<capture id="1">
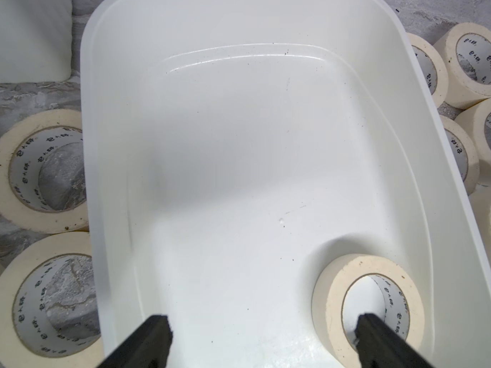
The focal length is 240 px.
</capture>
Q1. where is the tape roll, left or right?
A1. left

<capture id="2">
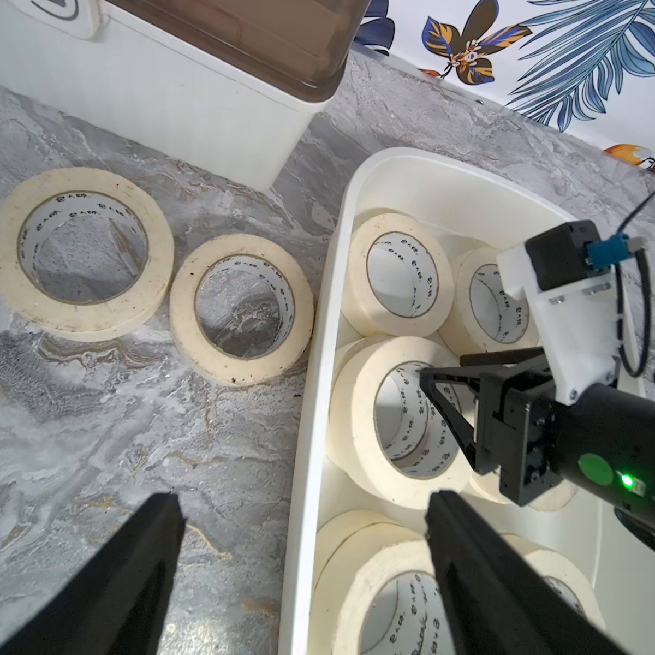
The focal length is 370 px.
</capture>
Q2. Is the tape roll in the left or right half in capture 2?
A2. left

